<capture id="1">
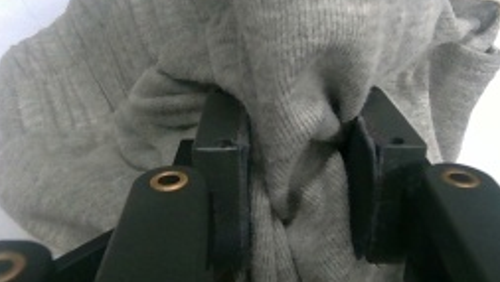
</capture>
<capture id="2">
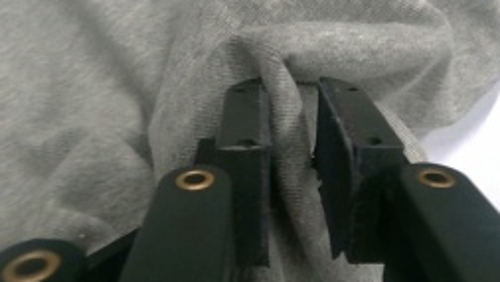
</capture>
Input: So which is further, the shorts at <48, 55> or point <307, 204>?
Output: The shorts at <48, 55> is further.
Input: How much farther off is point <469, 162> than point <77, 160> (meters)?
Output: Around 0.046 metres, I think.
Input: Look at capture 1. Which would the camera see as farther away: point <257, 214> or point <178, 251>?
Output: Point <257, 214>, by depth.
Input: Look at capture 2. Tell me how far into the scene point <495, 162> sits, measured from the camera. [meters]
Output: Around 0.166 metres.
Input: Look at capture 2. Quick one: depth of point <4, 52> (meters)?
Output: It's about 0.145 metres away.
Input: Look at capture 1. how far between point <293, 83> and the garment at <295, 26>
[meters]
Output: It's about 0.011 metres.
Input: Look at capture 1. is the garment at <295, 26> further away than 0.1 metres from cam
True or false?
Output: False.
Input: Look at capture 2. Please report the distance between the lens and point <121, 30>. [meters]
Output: 0.144 metres or so.
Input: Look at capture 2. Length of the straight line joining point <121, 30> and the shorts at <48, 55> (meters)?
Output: Close to 0.026 metres.
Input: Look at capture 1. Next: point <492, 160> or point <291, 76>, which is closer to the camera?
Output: Point <291, 76> is closer to the camera.
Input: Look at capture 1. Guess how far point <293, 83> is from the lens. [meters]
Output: About 0.087 metres.
